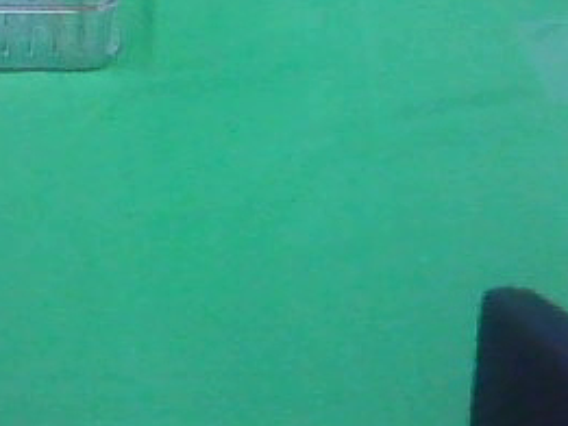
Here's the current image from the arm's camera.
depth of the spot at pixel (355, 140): 17.4 inches
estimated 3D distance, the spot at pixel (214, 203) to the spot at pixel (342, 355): 2.9 inches
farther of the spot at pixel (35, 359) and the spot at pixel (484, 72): the spot at pixel (484, 72)
